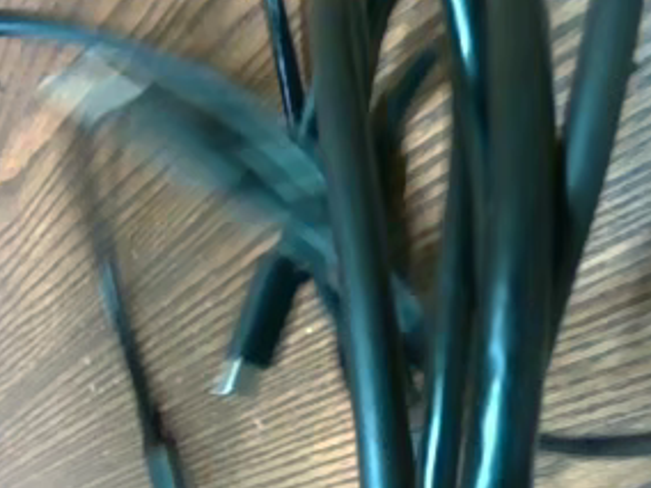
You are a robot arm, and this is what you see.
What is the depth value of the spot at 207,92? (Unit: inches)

8.0

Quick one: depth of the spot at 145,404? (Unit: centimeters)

27.1

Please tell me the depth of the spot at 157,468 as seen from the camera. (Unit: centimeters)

27.7

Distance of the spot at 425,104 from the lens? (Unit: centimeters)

15.4

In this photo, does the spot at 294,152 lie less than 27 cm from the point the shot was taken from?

Yes

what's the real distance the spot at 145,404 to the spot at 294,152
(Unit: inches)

5.2

